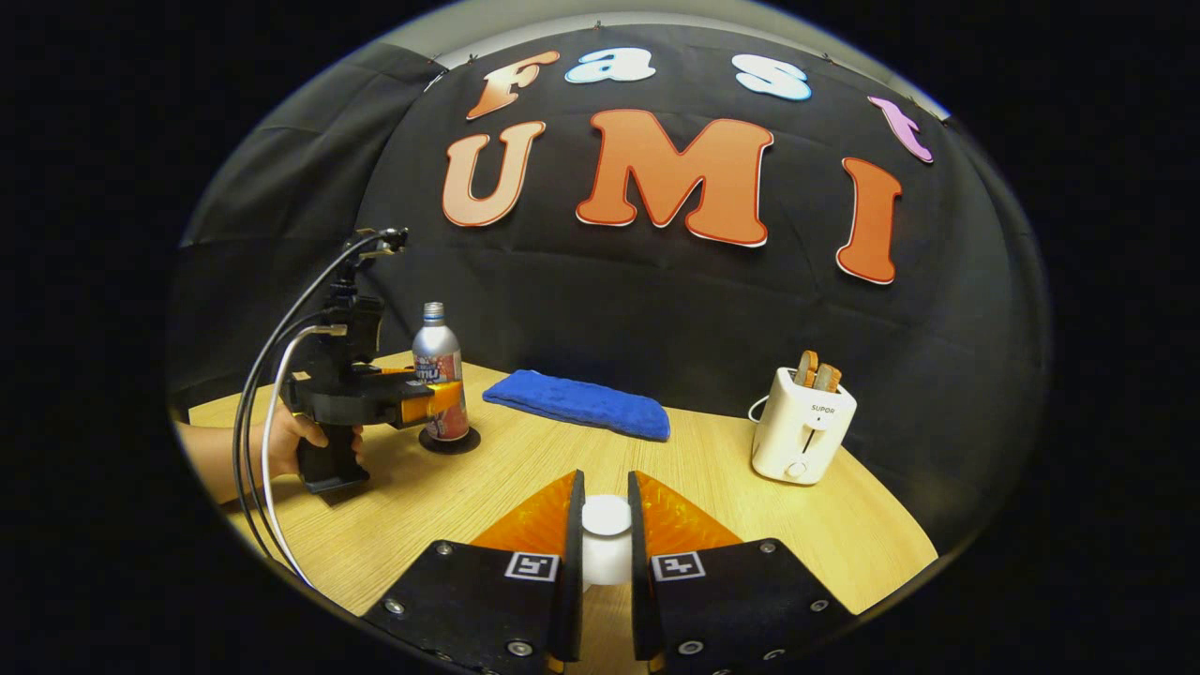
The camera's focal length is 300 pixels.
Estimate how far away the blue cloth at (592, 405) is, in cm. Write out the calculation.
Physical size ≈ 34.6 cm
Edges: (495, 384), (669, 422)
Apparent size = sqrt((669 - 495)^2 + (422 - 384)^2) = 178 px
Distance from the camera = focal length * physical size / apparent size = 300 * 34.6 / 178 = 58.3 cm
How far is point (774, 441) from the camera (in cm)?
35.5
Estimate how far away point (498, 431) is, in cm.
44.3
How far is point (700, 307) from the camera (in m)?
0.534
